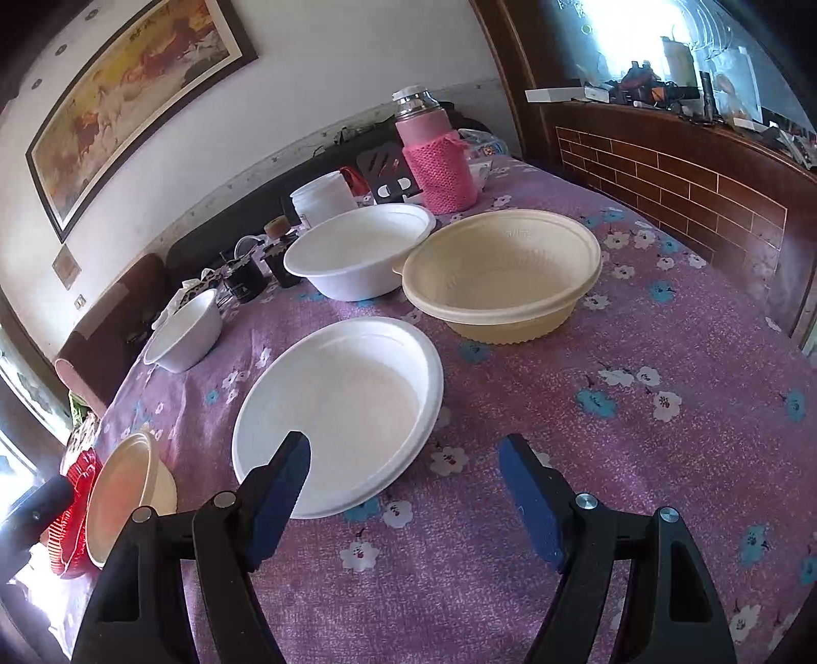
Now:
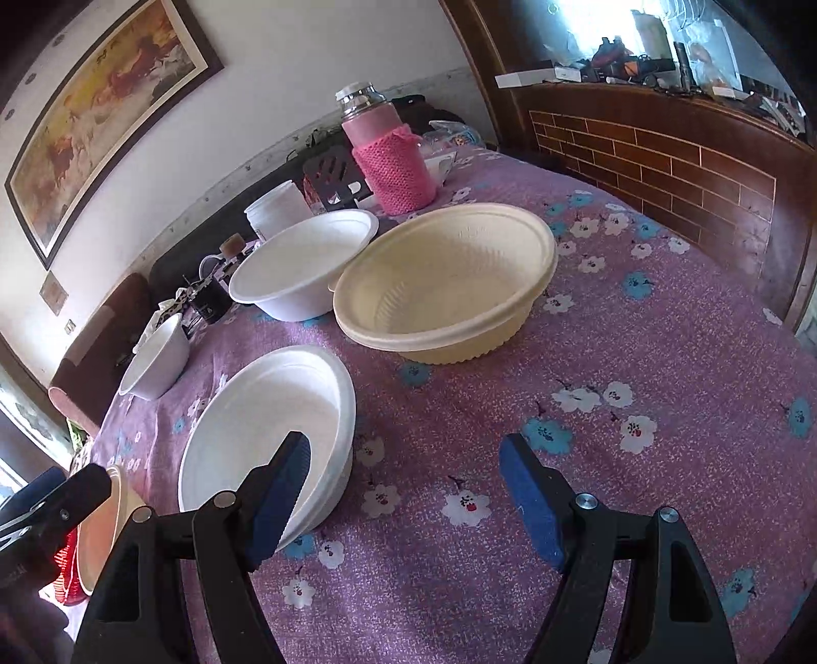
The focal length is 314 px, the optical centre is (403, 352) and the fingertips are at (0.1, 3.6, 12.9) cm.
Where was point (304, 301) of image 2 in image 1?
[360, 282]
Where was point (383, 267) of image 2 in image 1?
[444, 255]
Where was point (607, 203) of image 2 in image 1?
[636, 220]
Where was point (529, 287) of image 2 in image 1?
[579, 284]
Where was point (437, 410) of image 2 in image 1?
[498, 383]
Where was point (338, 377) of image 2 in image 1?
[420, 344]
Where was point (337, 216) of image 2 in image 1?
[391, 208]
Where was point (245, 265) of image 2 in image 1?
[299, 244]
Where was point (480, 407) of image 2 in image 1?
[539, 379]
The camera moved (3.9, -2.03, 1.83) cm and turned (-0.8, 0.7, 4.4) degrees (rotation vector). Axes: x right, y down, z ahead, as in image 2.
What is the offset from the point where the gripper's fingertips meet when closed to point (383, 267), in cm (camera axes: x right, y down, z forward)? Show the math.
Match in image 1: (444, 255)
Lens distortion: small
Corrected for the turn = (444, 255) rotated by (0.8, -0.7, -4.4) degrees = (433, 248)
Disparity in x = 433 - 383 = 50 px
Pixels from centre = 433 - 403 = 30 px
Depth = (focal length × move right - pixels from centre × move ahead) / disparity = (314 × 3.9 - 30 × 1.83) / 50 = (1224.6 - 54.9) / 50 = 1169.7 / 50 = 23.4 cm
Right of the camera ≈ -1.5 cm
Down from the camera ≈ -6.5 cm
Offset = (right, down, depth) - fingertips = (-1.5, -6.5, 23.4) - (0.1, 3.6, 12.9) = (-1.6, -10.1, 10.5) cm
Between the fingers? no
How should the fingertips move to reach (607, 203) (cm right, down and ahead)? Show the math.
Match in image 1: (636, 220)
Lens distortion: too large to triangulate
Depth by eye ≈ 21.1 cm
Right of the camera ≈ 18.1 cm
Down from the camera ≈ -13.2 cm
Offset = (right, down, depth) - fingertips = (18.1, -13.2, 21.1) - (0.1, 3.6, 12.9) = (18.0, -16.8, 8.2) cm
Between the fingers? no
